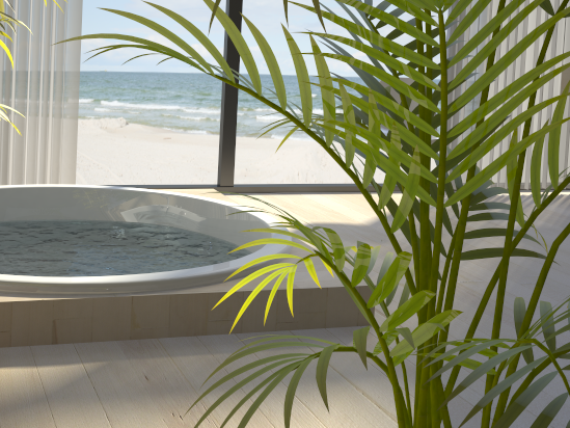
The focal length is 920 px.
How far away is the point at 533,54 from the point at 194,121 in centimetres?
1035

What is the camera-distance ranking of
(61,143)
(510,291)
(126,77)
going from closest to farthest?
1. (510,291)
2. (61,143)
3. (126,77)

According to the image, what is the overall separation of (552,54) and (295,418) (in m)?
3.87

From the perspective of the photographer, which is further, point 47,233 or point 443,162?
point 47,233

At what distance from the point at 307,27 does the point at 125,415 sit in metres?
13.7

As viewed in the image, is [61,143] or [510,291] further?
[61,143]

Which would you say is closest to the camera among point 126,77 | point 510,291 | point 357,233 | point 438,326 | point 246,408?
point 438,326

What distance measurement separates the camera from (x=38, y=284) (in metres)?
2.55

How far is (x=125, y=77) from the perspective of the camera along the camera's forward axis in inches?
585

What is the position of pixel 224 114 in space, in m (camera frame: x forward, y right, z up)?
(4.90, -0.32, 0.53)

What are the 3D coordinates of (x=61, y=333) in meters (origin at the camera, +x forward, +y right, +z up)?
(2.55, -0.61, -0.33)

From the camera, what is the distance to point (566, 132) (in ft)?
18.3

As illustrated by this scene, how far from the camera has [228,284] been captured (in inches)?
110

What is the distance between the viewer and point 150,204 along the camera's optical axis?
4.02 m

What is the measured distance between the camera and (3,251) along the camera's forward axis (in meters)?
3.40

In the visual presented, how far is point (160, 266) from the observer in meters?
3.34

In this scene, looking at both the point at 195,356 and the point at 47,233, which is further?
the point at 47,233

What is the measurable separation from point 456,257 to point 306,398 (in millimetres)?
1143

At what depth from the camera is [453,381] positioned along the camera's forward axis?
4.20 ft

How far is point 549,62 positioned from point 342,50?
1.08 feet

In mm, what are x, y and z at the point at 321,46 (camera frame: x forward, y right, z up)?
(15387, 622, 2820)

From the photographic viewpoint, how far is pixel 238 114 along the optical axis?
15422 mm

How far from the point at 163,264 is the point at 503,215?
2.11m
